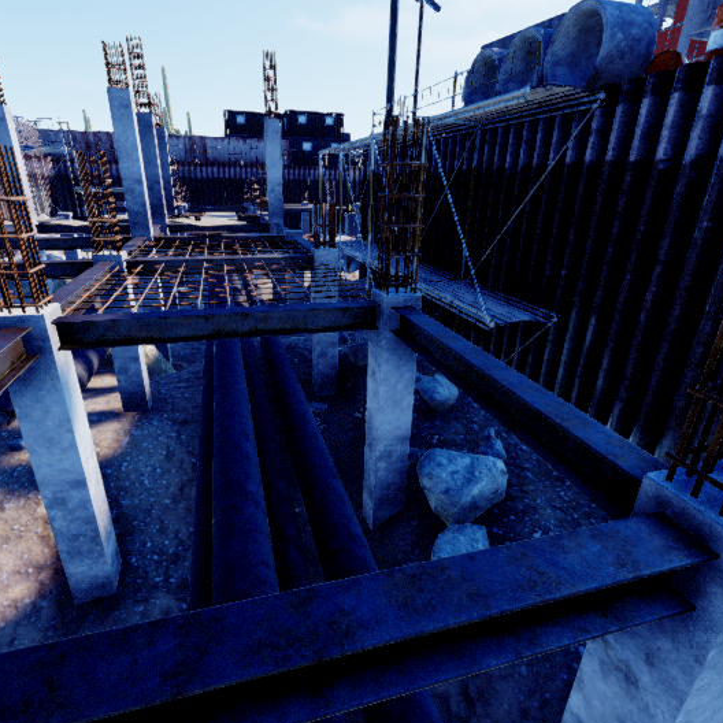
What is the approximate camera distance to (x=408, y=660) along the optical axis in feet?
6.56

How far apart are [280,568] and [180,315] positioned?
351 cm

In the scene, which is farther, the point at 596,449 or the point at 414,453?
the point at 414,453

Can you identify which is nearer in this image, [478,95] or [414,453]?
[414,453]

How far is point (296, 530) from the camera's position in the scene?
6.04 metres

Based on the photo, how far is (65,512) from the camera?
243 inches

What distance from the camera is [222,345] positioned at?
10609mm

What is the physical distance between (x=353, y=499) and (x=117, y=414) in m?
6.35

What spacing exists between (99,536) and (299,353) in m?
8.54

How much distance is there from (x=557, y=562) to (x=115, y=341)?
5.79 metres

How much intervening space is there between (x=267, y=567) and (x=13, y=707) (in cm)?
333

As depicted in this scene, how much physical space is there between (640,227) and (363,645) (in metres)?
8.05

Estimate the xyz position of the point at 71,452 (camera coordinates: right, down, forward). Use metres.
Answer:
(-4.03, 1.26, 5.90)

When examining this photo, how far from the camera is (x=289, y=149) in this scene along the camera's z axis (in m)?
41.5

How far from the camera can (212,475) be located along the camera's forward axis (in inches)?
246

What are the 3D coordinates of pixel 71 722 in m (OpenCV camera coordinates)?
(-0.96, 1.20, 1.40)

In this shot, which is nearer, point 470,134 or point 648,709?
point 648,709

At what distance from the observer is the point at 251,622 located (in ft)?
5.76

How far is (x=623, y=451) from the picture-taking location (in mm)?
3074

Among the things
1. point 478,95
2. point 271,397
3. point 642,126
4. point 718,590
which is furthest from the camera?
point 478,95

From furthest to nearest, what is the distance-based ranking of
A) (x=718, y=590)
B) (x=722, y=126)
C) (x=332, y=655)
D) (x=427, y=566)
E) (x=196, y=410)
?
(x=196, y=410) → (x=722, y=126) → (x=718, y=590) → (x=427, y=566) → (x=332, y=655)

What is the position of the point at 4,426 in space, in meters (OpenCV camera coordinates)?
(-8.10, 1.47, 9.59)

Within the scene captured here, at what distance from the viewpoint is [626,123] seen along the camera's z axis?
25.1ft
